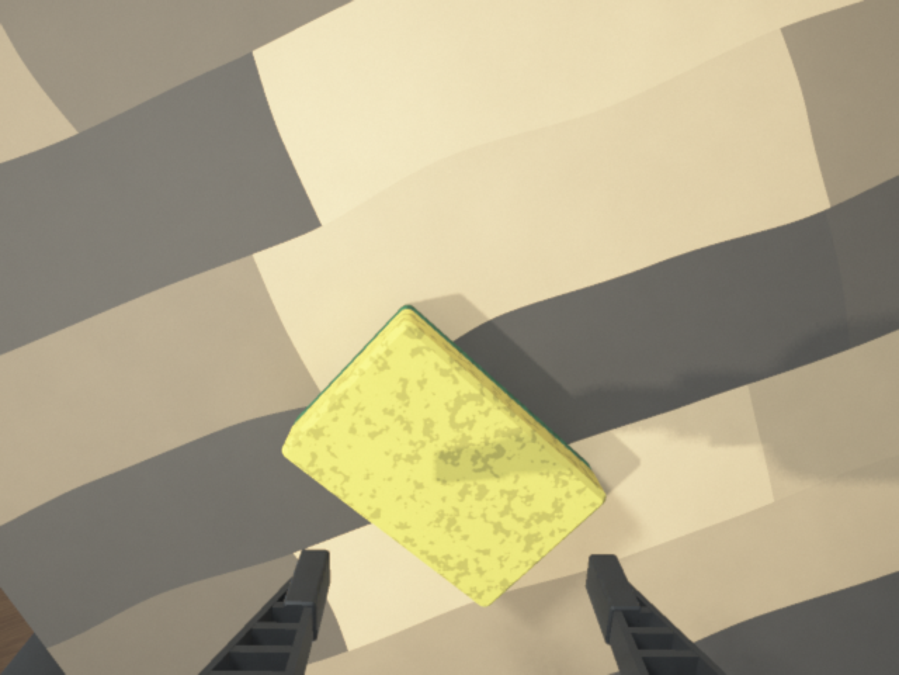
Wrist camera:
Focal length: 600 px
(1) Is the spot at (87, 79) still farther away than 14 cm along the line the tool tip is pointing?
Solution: no
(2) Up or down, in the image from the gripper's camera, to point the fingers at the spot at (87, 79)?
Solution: up
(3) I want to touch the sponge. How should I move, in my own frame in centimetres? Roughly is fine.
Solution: left: 0 / up: 1 / forward: 5
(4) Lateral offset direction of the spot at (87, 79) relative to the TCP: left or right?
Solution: left
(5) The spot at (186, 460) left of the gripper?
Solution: yes
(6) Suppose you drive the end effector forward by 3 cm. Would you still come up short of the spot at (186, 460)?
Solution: yes
